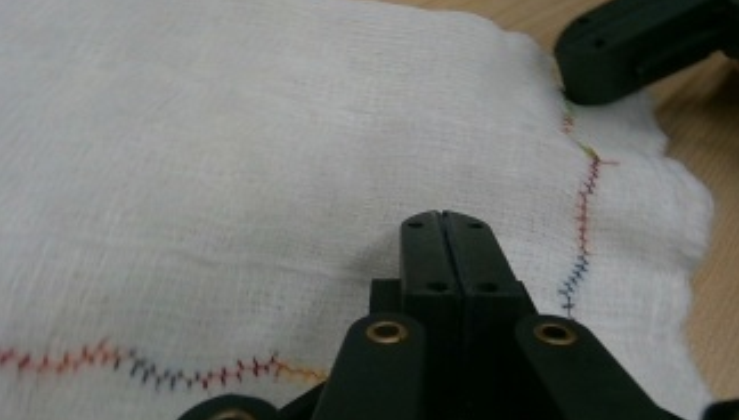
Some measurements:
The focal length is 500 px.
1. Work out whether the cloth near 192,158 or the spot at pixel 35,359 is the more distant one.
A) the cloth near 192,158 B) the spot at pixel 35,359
A
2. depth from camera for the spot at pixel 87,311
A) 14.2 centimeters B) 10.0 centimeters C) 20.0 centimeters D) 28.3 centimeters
B
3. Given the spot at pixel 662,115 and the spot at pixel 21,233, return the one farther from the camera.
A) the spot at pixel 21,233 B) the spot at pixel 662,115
B
